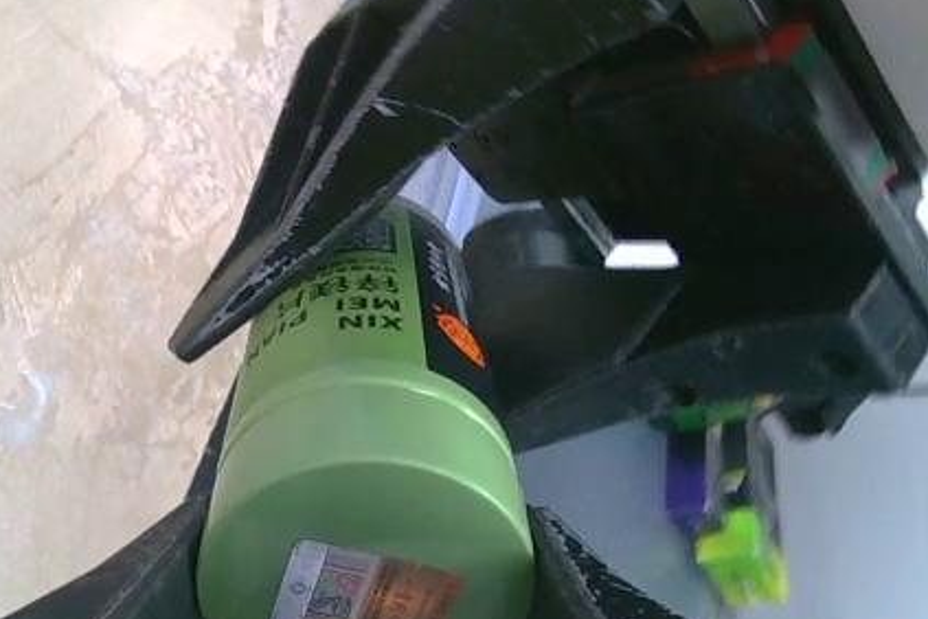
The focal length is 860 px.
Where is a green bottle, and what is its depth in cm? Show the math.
Position in the image: (367, 558)
Edges: (214, 498), (501, 427)
Apparent size = √((501 − 214)² + (498 − 427)²) = 296 px
True size ≈ 4.3 cm
Distance from the camera = focal length × true size / apparent size = 860 × 4.3 / 296 = 12.5 cm
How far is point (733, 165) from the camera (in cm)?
14.1
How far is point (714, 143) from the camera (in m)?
0.140
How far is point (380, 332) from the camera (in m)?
0.137
